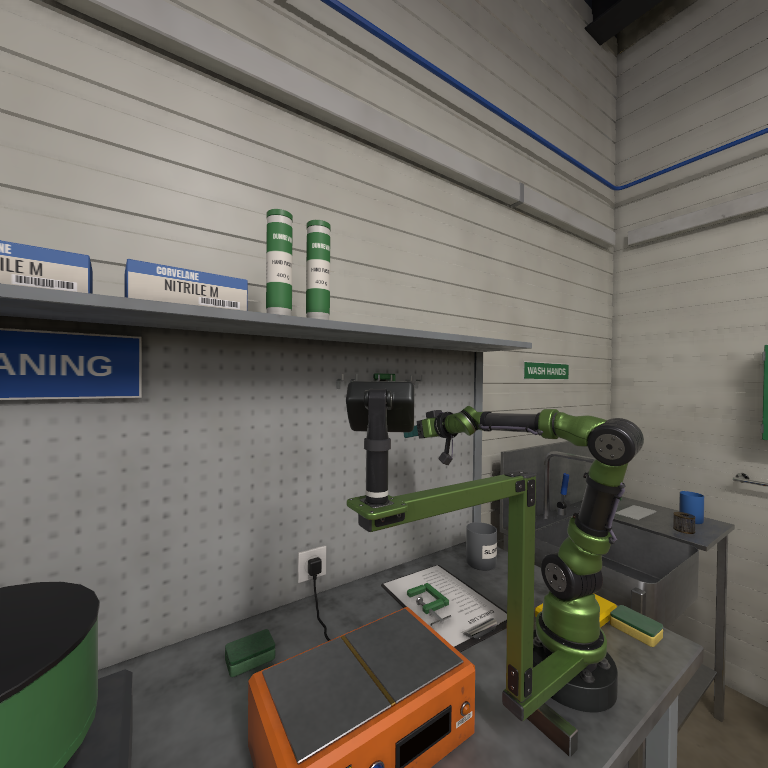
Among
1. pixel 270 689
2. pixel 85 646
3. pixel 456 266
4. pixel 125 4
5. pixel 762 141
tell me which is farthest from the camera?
pixel 762 141

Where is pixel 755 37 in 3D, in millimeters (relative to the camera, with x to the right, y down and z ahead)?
(1754, -1636, 1673)

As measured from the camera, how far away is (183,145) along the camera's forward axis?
89.7 centimetres

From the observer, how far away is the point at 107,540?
750 mm

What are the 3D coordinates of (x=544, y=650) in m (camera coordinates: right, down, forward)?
(0.341, 0.567, 0.753)

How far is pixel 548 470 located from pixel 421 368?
83.7cm

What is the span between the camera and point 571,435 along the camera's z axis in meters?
0.671

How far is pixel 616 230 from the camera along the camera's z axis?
2171mm

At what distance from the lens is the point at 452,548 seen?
1.304 metres

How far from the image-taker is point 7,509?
26.21 inches

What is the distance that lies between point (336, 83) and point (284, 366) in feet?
3.063

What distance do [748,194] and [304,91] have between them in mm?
2087

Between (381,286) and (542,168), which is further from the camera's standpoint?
(542,168)

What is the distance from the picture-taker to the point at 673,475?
1.930 m

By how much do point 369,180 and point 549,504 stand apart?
5.199 feet

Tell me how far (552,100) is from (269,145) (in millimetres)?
1611

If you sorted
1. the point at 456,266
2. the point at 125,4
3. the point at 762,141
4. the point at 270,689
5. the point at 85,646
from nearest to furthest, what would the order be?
the point at 85,646, the point at 270,689, the point at 125,4, the point at 456,266, the point at 762,141

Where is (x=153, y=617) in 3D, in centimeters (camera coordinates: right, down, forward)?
(-51.9, 52.6, 79.8)

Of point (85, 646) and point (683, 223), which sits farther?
point (683, 223)

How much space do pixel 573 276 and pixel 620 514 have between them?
1.227m

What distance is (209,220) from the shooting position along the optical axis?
0.932m

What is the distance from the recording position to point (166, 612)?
31.95 inches

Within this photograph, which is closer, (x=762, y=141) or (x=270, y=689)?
(x=270, y=689)
